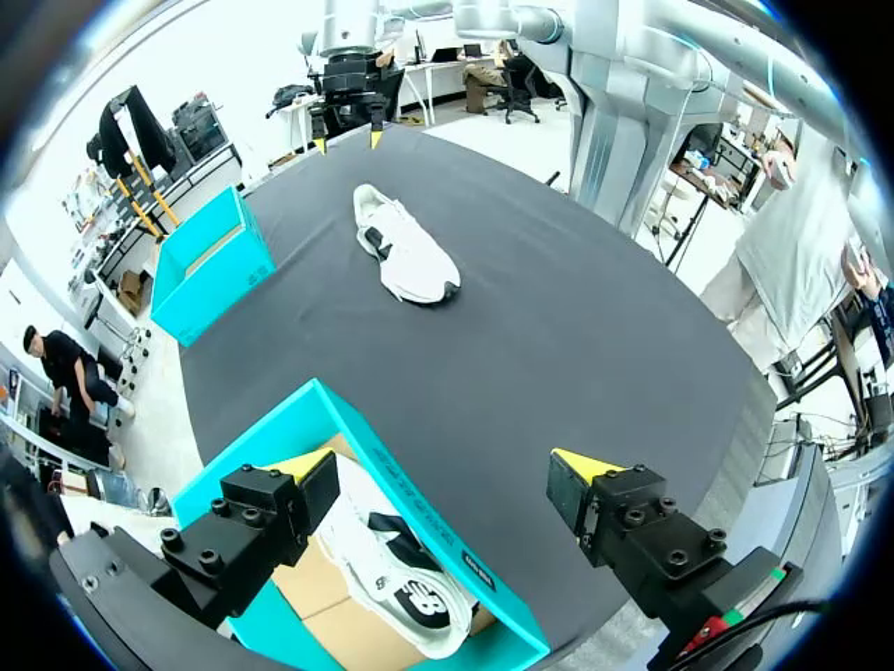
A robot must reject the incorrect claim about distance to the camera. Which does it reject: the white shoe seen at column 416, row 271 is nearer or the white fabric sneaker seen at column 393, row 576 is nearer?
the white shoe is nearer
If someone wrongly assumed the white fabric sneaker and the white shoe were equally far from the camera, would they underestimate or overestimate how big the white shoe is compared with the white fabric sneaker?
underestimate
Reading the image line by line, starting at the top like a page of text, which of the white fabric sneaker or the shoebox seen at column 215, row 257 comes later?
the white fabric sneaker
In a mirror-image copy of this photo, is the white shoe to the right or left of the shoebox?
left
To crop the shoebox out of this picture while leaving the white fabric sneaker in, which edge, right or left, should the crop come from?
left
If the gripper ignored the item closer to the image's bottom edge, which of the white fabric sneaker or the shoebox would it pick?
the shoebox
